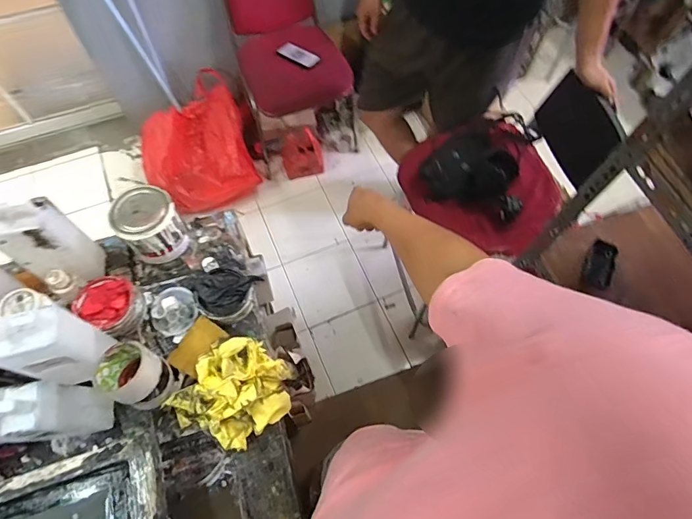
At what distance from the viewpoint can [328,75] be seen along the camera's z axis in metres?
1.71

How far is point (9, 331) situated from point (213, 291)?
297 millimetres

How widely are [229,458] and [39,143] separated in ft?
6.52

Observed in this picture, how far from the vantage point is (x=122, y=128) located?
197.4cm

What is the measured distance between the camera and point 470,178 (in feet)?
3.58

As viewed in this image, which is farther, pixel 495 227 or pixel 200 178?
pixel 200 178

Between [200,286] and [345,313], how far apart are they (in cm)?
95.1

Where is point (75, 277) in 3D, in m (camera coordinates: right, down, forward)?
(-0.475, 0.032, 0.731)

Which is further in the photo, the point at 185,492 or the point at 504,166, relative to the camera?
the point at 504,166

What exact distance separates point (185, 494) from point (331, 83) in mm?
1560

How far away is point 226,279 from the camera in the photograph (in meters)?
0.78

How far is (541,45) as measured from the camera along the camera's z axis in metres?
2.29

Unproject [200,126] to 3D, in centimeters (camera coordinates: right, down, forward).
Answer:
(-61.4, -56.4, 176.0)

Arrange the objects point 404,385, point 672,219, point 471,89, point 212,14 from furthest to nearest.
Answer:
point 212,14
point 404,385
point 471,89
point 672,219

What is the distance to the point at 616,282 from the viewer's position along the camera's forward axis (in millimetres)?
869

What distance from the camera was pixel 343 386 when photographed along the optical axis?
1.53m

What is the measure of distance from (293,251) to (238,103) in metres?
0.78

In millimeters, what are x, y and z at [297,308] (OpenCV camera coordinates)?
(-192, 195, 1653)

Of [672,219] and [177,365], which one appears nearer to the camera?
[672,219]

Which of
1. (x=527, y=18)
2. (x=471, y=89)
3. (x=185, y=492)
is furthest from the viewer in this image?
(x=471, y=89)

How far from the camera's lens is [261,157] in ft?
6.28

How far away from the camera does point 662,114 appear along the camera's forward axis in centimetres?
57.2

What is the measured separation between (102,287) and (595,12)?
125.0 centimetres
